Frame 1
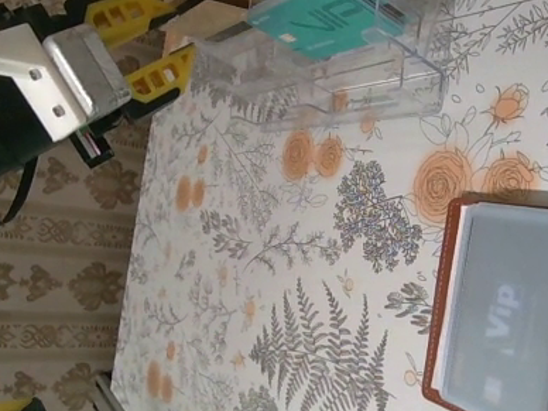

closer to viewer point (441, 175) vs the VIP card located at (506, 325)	The VIP card located at (506, 325).
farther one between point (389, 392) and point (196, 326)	Point (196, 326).
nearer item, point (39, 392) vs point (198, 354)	Point (198, 354).
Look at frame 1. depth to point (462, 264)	26 cm.
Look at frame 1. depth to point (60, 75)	27 cm.
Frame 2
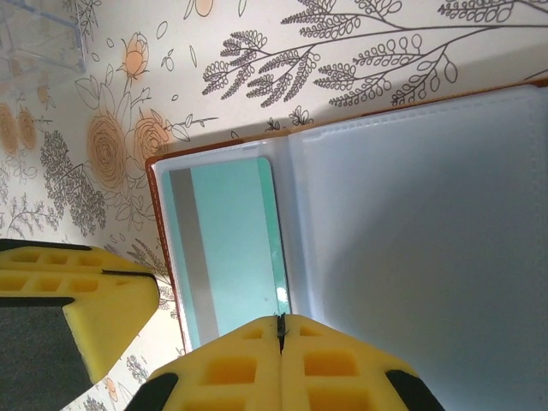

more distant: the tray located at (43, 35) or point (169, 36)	The tray located at (43, 35).
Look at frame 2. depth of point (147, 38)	14 cm.
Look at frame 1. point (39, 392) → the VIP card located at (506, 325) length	69 cm.
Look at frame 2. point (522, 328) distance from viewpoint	8 cm.
